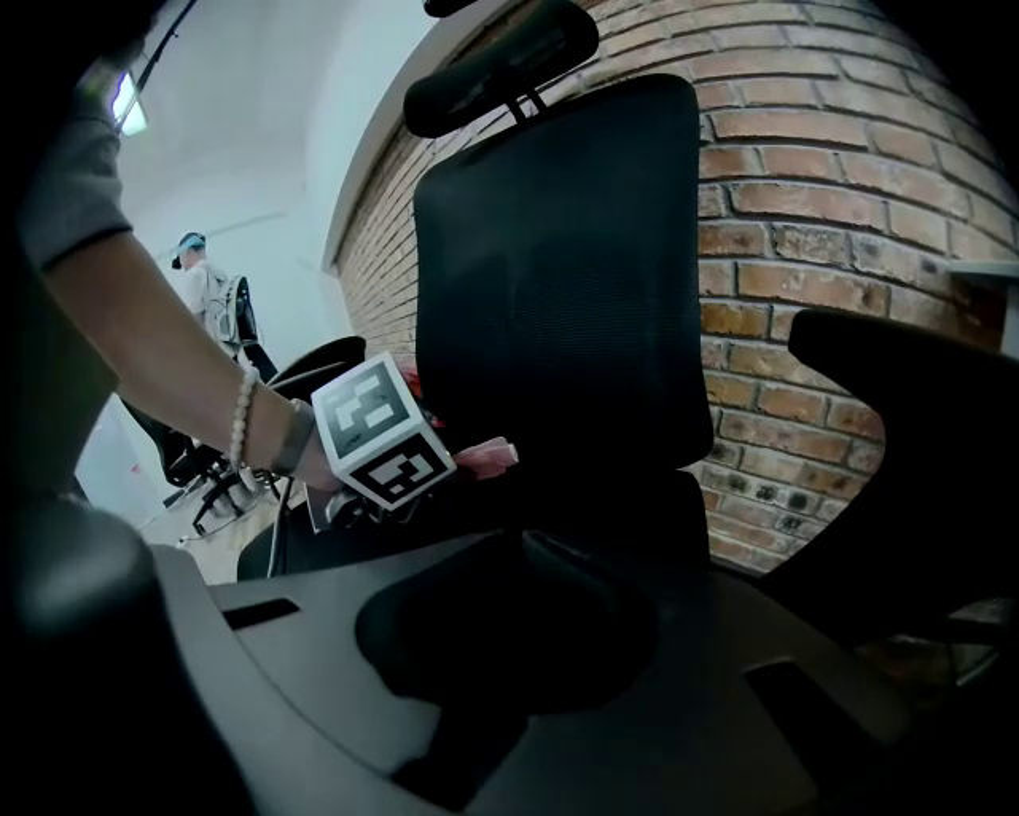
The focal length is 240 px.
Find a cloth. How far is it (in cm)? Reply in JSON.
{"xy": [488, 456], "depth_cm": 28.9}
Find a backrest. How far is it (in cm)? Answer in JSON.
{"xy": [558, 270], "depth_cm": 28.5}
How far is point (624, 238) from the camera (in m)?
0.23
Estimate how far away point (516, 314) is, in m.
0.33
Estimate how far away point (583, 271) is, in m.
0.27
